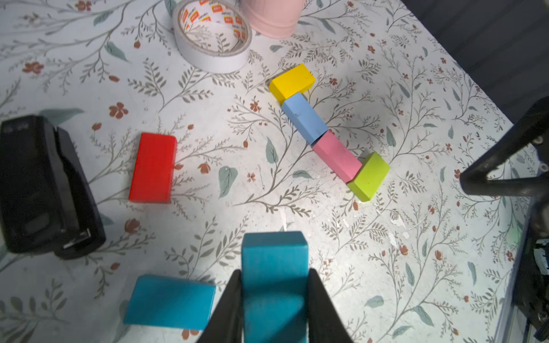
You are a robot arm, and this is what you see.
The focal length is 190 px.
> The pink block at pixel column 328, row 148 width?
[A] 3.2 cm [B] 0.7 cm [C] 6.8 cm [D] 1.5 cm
A
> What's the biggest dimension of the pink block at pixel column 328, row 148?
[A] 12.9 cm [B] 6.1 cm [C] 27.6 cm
B
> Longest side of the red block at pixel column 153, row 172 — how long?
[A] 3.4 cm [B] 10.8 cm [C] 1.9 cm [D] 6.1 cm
D
